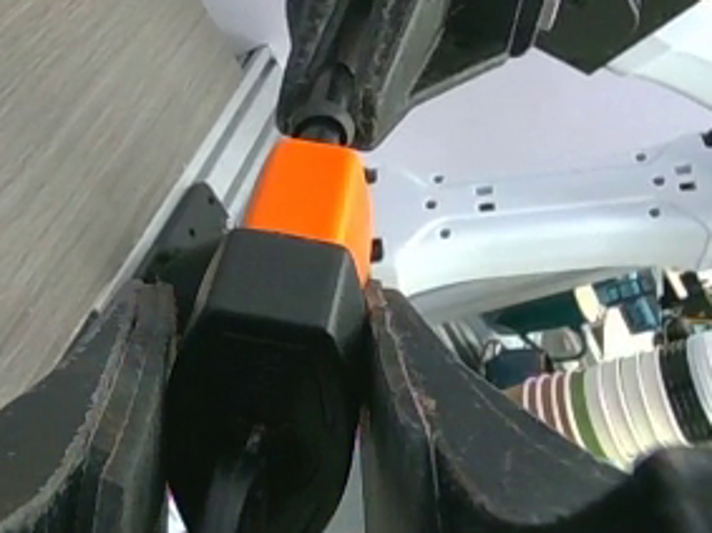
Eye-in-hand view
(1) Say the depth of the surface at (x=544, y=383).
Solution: 901 mm
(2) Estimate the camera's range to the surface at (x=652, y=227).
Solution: 523 mm
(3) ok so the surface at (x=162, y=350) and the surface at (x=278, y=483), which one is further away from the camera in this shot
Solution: the surface at (x=278, y=483)
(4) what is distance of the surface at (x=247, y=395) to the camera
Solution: 123 mm
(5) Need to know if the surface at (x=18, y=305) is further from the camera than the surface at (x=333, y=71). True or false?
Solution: true
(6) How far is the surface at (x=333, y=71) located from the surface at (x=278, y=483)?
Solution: 77 mm
